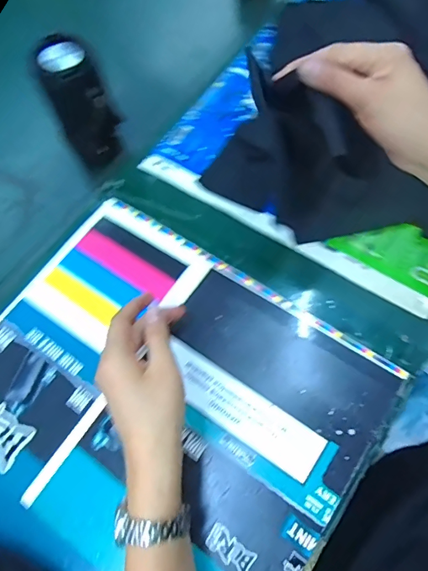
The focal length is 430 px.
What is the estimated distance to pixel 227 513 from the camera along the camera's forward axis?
365 millimetres

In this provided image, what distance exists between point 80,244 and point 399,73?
344 millimetres

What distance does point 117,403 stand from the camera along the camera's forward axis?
32.7cm

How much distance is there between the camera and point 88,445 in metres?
0.394

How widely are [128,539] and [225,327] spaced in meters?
0.202

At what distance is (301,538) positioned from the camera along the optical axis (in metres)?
0.347

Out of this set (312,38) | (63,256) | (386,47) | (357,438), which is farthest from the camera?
(312,38)

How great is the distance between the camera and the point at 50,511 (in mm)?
368

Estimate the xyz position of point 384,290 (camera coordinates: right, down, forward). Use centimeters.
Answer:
(17.1, 0.5, 43.4)

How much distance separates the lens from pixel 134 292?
0.455m

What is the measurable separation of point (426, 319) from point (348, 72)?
236 millimetres

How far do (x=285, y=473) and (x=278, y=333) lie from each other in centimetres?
12.8

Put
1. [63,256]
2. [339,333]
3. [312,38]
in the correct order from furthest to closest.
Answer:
1. [312,38]
2. [63,256]
3. [339,333]

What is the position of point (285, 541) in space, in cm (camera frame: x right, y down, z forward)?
(5.8, 20.9, 35.0)

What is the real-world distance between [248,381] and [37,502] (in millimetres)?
213

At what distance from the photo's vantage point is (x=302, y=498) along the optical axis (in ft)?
1.184

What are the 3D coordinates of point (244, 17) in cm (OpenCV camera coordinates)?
(4.8, -41.6, 68.1)

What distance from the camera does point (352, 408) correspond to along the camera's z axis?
38.5cm

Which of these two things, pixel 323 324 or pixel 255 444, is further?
pixel 323 324

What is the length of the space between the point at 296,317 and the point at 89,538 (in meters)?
0.270

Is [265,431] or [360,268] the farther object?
[360,268]

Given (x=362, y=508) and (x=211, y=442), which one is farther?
(x=362, y=508)

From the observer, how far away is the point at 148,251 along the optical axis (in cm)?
47.2
